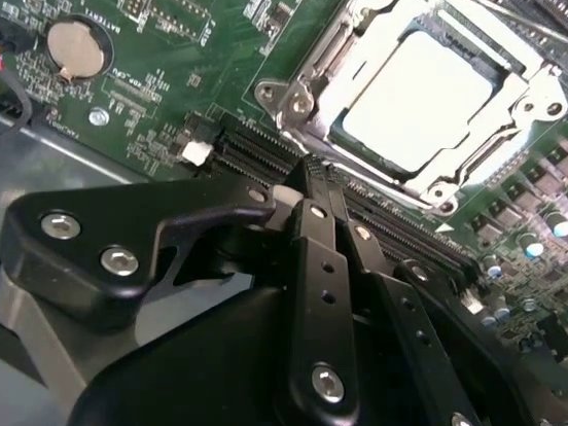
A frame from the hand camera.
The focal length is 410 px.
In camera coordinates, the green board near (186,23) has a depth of 0.142 m.
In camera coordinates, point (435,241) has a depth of 0.192 m.
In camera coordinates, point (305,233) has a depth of 0.105 m.
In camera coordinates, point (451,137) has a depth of 0.155 m.
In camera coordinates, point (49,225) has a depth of 0.069 m.
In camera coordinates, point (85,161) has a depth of 0.171 m.
